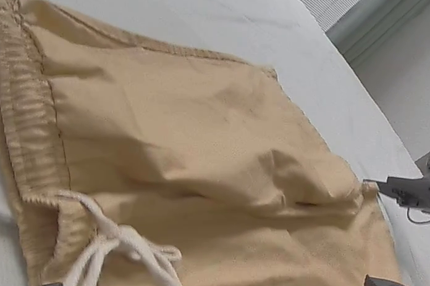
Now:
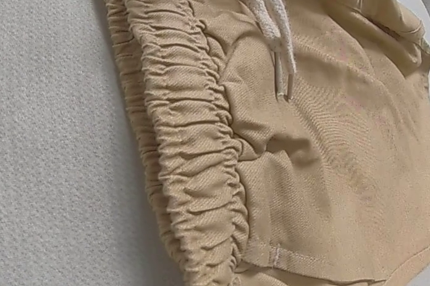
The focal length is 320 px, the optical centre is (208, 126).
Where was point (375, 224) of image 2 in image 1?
out of view
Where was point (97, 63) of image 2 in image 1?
out of view
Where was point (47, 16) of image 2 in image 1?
out of view
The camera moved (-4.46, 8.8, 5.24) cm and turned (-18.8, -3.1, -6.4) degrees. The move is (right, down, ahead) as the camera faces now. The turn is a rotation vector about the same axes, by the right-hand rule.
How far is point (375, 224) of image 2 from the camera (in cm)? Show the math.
Match in image 1: out of view, so can't triangulate
Depth by eye ≈ 19.1 cm
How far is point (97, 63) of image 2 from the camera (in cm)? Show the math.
Match in image 1: out of view, so can't triangulate
Depth by eye ≈ 10.7 cm
